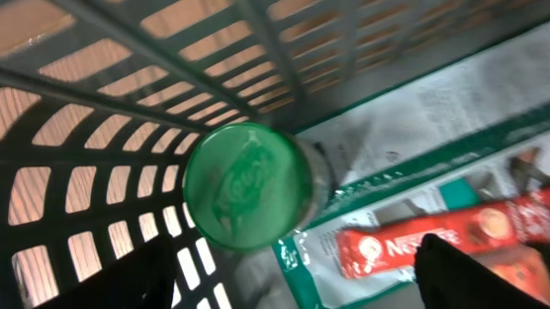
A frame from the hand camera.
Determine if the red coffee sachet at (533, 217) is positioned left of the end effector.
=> no
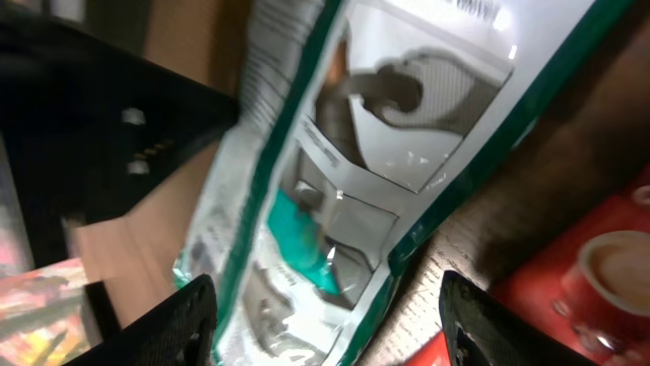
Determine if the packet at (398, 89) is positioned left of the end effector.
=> no
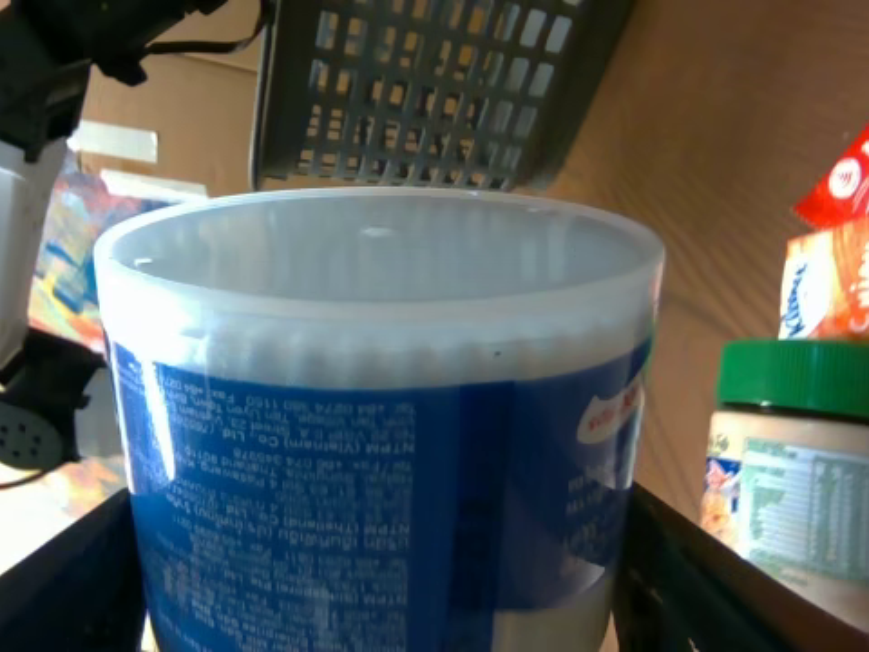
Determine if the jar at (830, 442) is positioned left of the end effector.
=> no
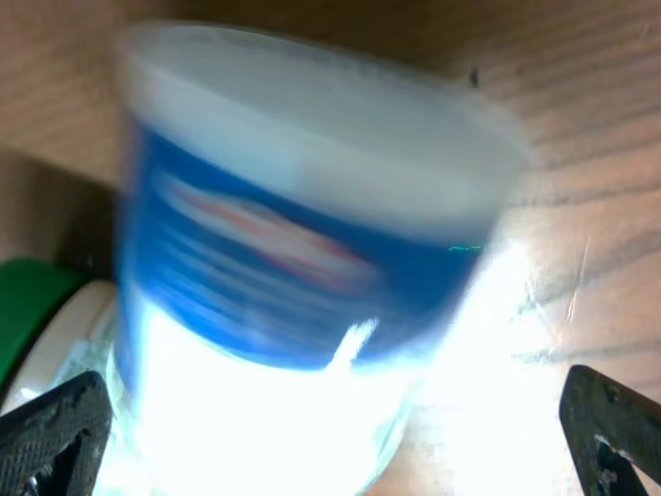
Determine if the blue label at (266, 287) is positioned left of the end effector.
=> yes
